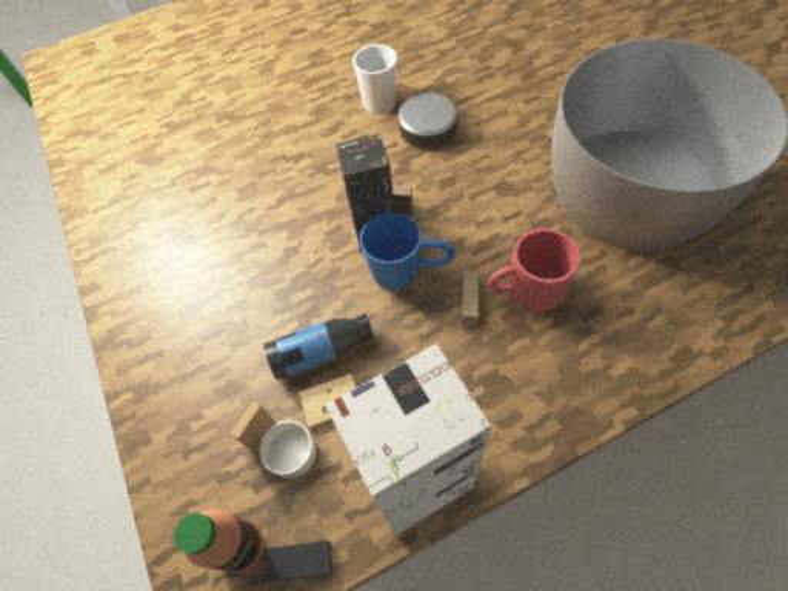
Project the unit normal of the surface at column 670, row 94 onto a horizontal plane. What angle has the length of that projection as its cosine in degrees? 8
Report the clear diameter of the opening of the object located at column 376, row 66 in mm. 58
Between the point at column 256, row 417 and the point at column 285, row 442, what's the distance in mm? 55
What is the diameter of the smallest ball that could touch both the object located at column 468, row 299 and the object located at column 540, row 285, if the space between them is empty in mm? 13
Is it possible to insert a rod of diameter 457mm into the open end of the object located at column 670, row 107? no
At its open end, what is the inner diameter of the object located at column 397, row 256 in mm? 67
